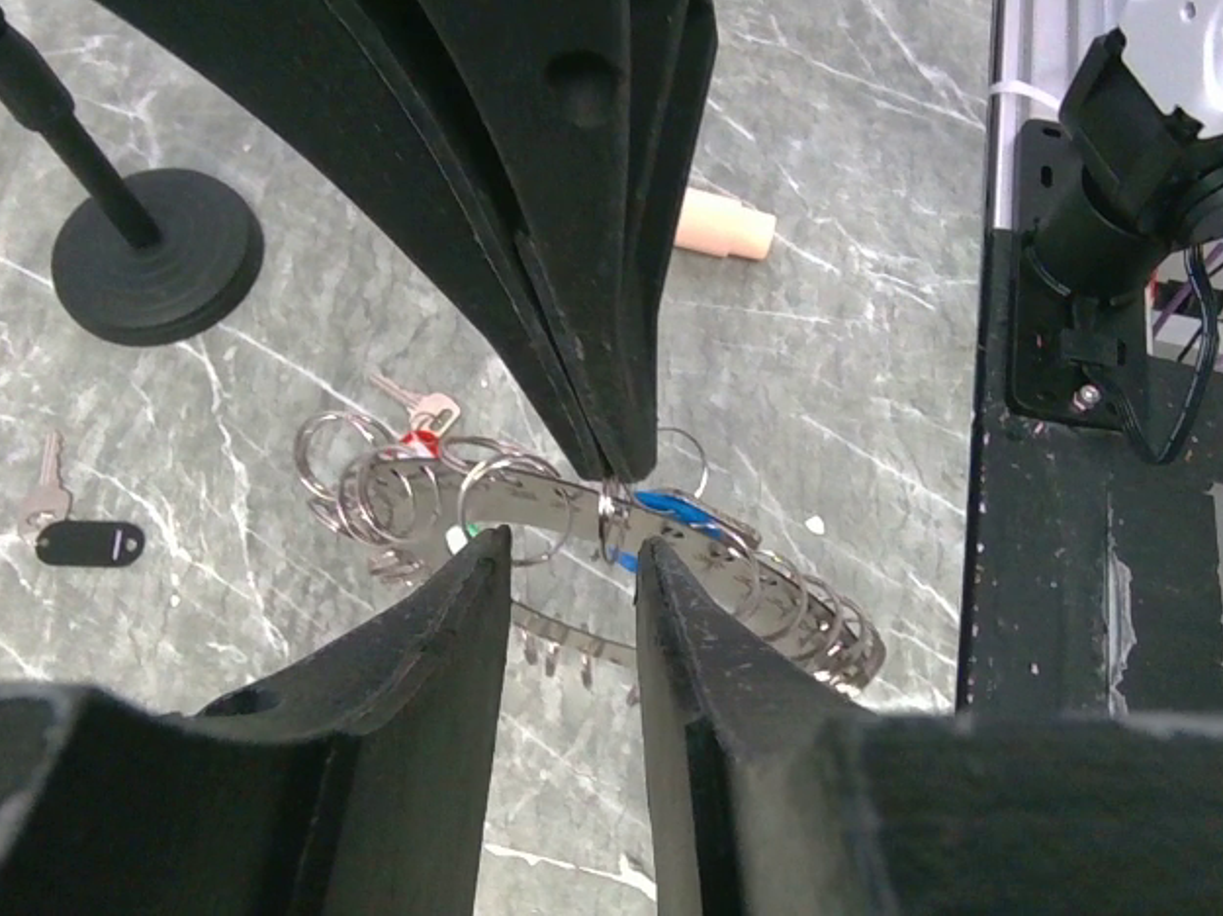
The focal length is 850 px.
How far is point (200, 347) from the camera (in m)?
0.45
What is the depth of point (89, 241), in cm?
45.2
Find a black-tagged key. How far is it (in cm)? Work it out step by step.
Position in the image: (77, 543)
Opposite edges: (36, 541), (143, 546)
Size in pixels = sqrt((143 - 36)^2 + (546 - 541)^2) = 107 px
True size: about 5.0 cm
Depth = focal length * true size / size in pixels = 850 * 5.0 / 107 = 39.7 cm
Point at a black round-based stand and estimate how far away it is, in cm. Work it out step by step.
Position in the image: (145, 294)
Opposite edges: (67, 310), (247, 206)
Size in pixels = sqrt((247 - 67)^2 + (310 - 206)^2) = 208 px
True size: about 10.8 cm
Depth = focal length * true size / size in pixels = 850 * 10.8 / 208 = 44.1 cm
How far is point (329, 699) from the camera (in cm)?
7.7
